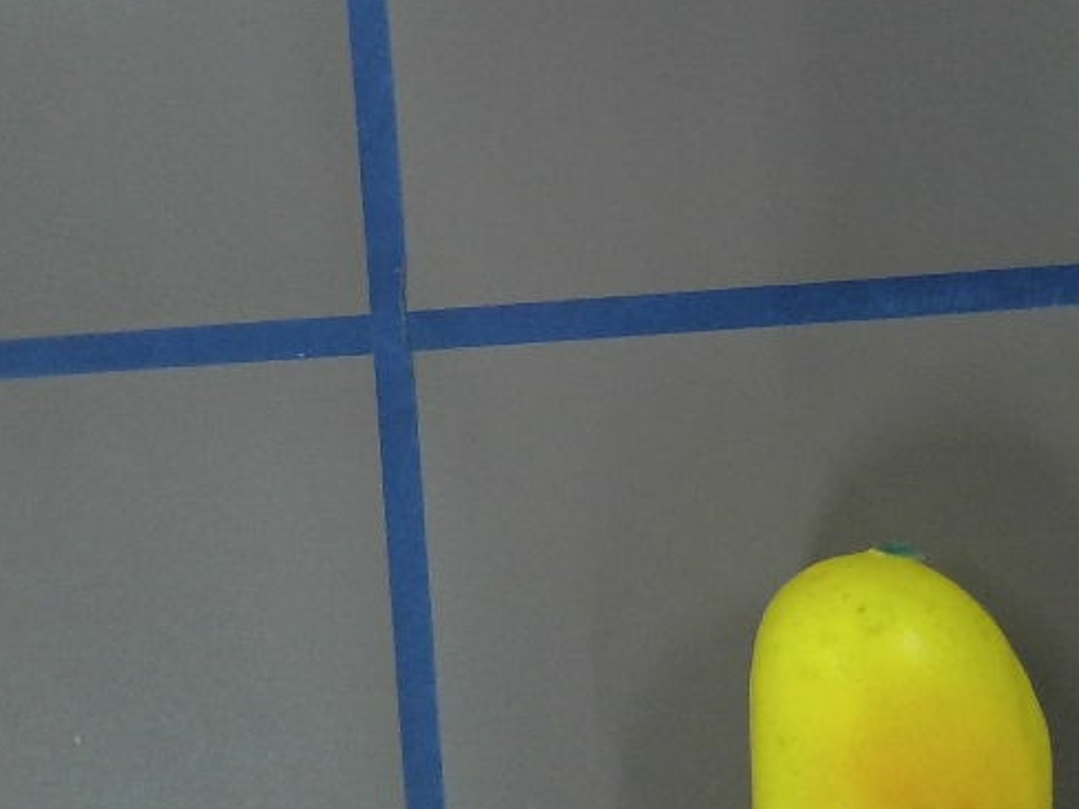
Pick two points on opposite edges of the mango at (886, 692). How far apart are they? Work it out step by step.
True size ~ 5.7 cm
Edge pixels: (750, 692), (1033, 692)
Size in the image = 1033 - 750 = 283 px
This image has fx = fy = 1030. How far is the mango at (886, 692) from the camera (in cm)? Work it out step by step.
Distance = focal length * true size / size in the image = 1030 * 5.7 / 283 = 20.7 cm
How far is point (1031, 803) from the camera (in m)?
0.20
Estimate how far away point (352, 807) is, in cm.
26.4
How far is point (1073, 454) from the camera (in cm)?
24.8
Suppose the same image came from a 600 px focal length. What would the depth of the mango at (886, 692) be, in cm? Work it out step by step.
Distance = focal length * true size / size in the image = 600 * 5.7 / 283 = 12.1 cm
